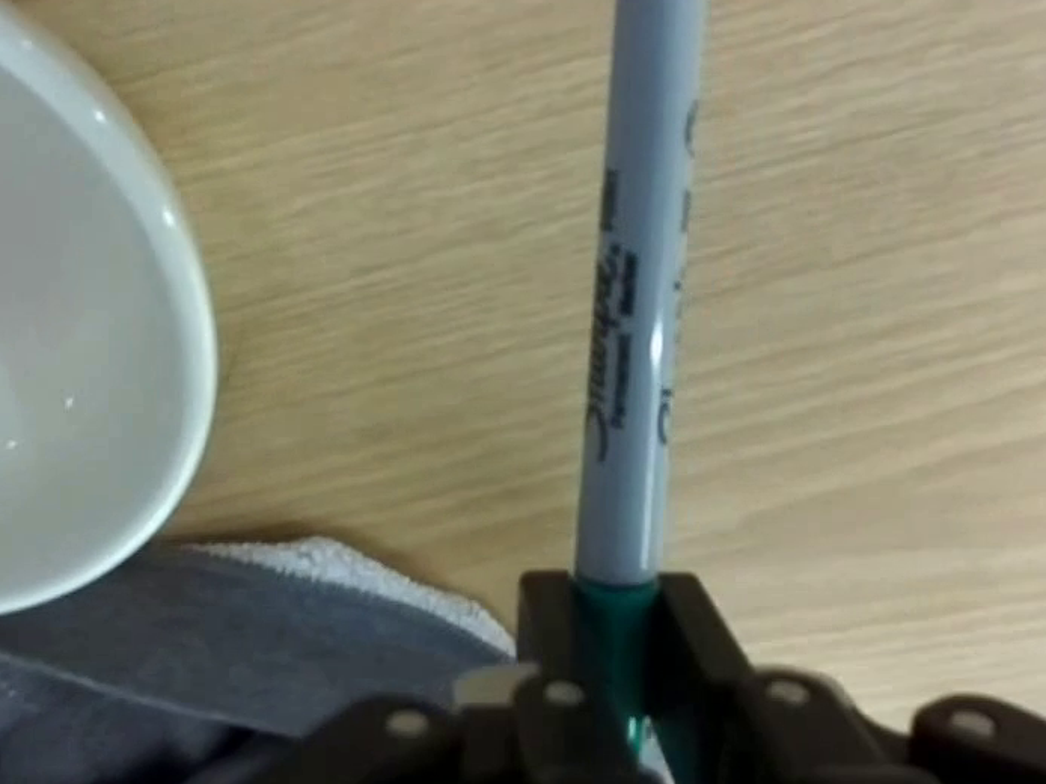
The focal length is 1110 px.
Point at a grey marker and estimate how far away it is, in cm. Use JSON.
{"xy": [648, 119], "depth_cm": 13.6}
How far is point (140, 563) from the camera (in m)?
0.275
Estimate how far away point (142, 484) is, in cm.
21.4
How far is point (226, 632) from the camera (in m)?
0.275
